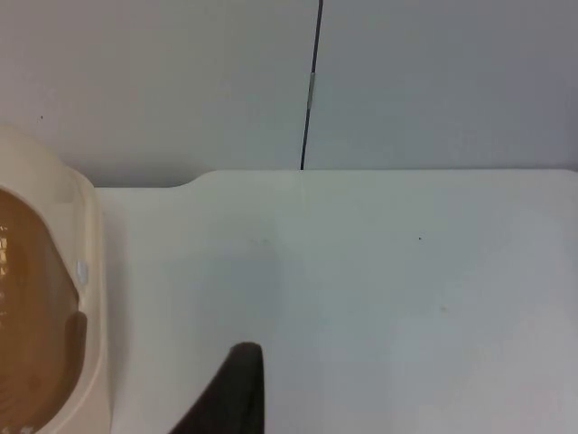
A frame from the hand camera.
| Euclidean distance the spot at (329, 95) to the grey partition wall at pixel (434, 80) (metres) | 0.11 |
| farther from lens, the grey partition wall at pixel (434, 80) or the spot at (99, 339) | grey partition wall at pixel (434, 80) |
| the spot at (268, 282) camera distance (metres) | 0.58 |
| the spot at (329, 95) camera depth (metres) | 0.60 |
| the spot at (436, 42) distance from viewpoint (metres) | 0.56 |
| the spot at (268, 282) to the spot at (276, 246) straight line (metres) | 0.05 |
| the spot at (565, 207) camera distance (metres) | 0.67 |
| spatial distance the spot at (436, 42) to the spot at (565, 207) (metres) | 0.27 |
